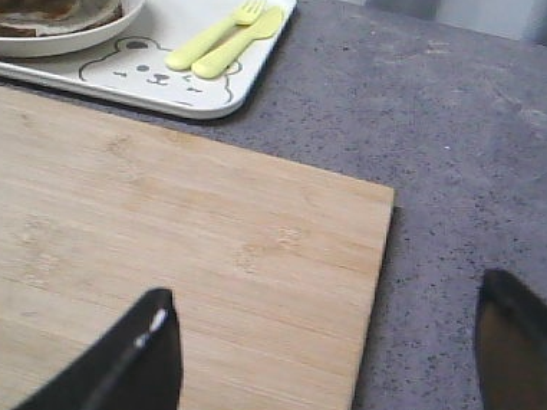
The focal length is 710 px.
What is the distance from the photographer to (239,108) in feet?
1.715

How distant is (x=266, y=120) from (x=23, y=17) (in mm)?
192

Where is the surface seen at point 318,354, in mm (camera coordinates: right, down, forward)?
(21, 67, 329)

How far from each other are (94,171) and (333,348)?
176mm

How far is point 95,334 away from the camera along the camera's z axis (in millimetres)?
325

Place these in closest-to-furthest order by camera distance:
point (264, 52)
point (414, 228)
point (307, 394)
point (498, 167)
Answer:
point (307, 394) → point (414, 228) → point (498, 167) → point (264, 52)

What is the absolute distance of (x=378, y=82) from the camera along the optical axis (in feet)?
1.932

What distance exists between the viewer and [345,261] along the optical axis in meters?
0.380

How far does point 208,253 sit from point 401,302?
106 millimetres

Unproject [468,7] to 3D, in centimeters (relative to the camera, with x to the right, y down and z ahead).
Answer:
(21.1, -21.2, 74.0)

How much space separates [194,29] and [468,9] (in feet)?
1.030

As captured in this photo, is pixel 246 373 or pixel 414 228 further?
pixel 414 228

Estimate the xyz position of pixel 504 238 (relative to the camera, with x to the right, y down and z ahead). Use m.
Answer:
(0.145, 0.021, 0.441)

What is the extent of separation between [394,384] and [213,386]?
0.088m

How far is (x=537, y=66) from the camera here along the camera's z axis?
0.659 meters

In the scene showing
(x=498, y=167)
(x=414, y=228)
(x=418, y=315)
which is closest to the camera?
(x=418, y=315)

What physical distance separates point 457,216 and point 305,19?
30.2 cm

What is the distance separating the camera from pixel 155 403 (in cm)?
9.9

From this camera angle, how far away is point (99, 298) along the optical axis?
13.45 inches

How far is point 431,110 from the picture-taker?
563 millimetres

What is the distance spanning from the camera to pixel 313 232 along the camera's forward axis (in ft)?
1.298

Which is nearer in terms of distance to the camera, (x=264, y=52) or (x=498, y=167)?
(x=498, y=167)

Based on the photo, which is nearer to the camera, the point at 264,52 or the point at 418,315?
the point at 418,315
